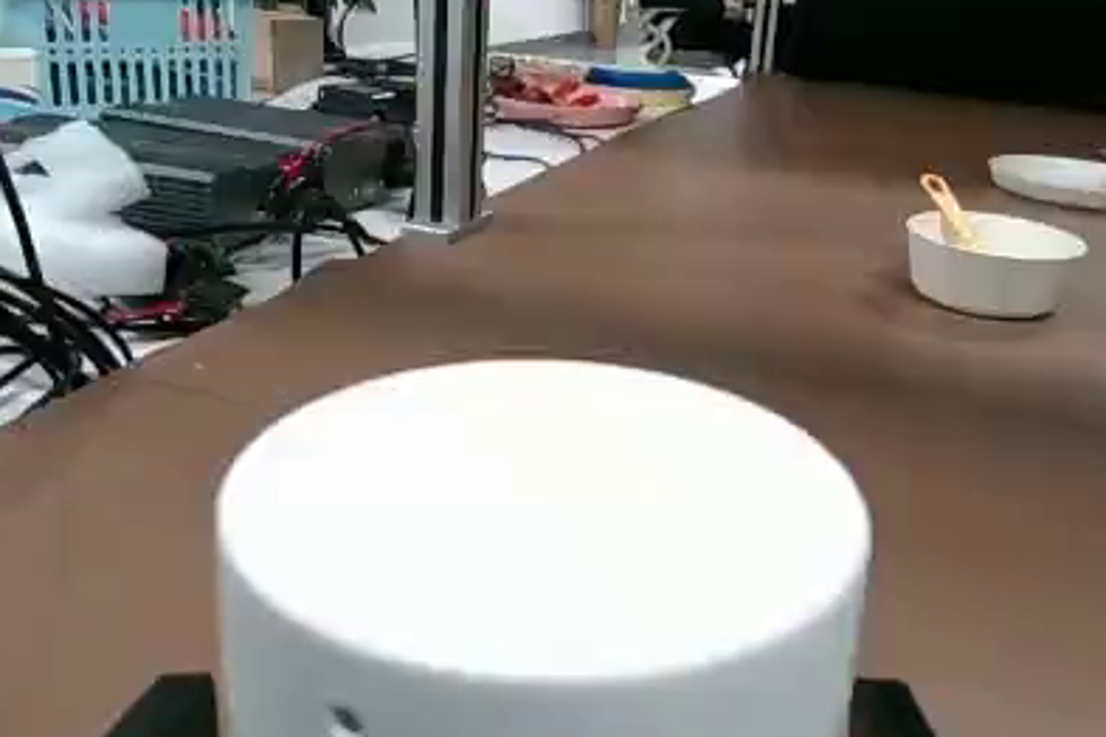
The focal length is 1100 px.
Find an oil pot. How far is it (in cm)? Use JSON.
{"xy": [541, 662], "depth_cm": 7.9}
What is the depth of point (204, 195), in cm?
71.9
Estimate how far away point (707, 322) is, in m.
0.68
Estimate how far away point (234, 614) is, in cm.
9.1
